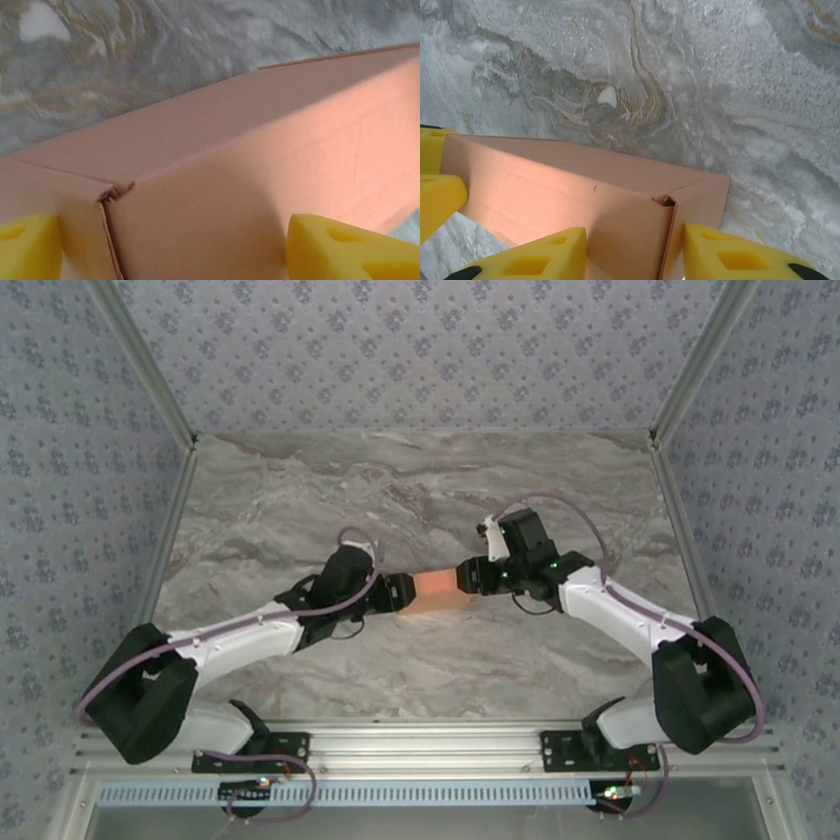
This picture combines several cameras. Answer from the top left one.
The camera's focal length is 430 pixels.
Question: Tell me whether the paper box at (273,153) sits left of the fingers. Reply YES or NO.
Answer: NO.

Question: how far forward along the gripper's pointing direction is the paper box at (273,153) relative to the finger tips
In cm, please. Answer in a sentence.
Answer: The fingertips would come level with the paper box at (273,153) after a forward move of 1.1 centimetres.

